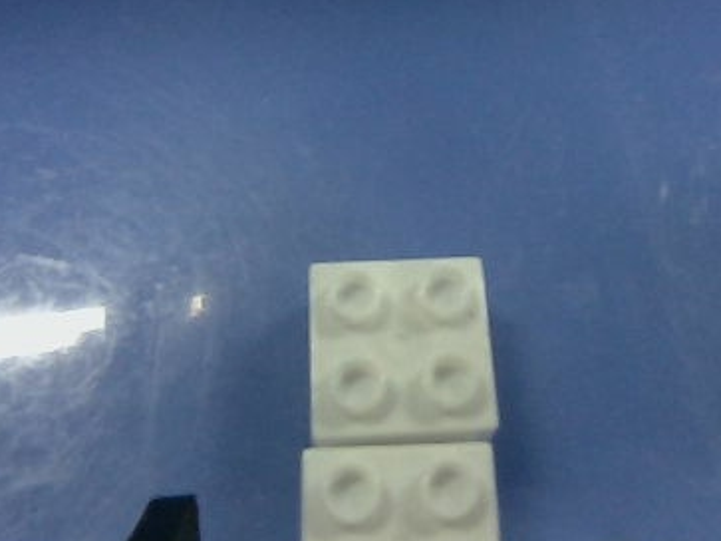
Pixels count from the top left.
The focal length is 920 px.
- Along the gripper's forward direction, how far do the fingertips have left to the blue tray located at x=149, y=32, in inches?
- The along-axis distance from the fingertips to the blue tray located at x=149, y=32 works out to 2.6 inches.
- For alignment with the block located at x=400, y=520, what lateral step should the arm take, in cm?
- Seen from the wrist camera, the block located at x=400, y=520 is offset from the fingertips by 1.3 centimeters to the left.
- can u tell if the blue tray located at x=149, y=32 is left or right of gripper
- The blue tray located at x=149, y=32 lies to the gripper's left.
